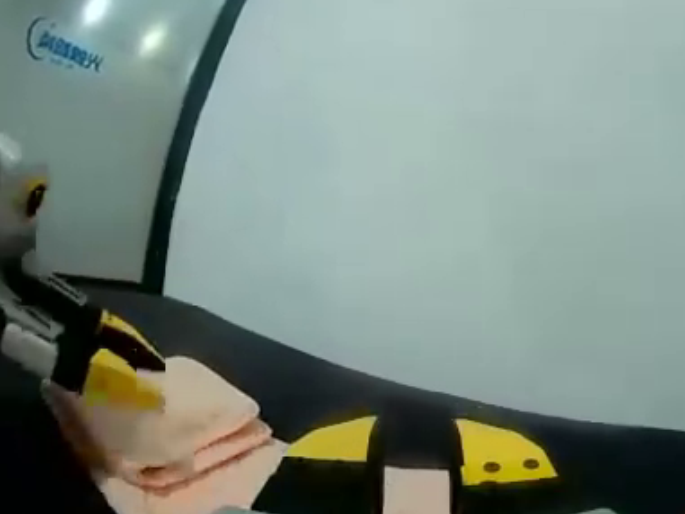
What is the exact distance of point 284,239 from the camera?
0.750 m

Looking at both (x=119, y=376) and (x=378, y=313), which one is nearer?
(x=119, y=376)

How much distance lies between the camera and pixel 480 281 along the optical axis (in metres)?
0.528

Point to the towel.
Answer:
(180, 419)

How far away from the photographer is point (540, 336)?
1.540 feet

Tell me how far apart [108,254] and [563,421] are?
1065 mm

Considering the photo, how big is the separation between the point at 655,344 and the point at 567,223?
0.713ft

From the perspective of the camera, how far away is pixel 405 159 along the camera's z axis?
0.619 meters

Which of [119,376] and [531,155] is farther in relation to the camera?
[531,155]

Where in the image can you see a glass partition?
(9, 51)

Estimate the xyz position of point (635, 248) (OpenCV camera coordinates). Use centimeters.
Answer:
(39.1, -0.9, 40.2)

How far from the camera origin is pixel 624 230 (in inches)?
16.26

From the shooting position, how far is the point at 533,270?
48.6 centimetres

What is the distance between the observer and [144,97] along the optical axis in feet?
2.900

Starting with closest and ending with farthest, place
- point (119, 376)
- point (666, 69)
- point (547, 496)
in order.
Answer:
1. point (547, 496)
2. point (119, 376)
3. point (666, 69)

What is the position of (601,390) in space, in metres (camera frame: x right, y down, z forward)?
(0.344, 0.192, 0.409)

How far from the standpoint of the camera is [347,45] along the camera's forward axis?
72.7 cm

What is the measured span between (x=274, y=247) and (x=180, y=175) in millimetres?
446

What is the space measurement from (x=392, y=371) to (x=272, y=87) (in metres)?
0.684
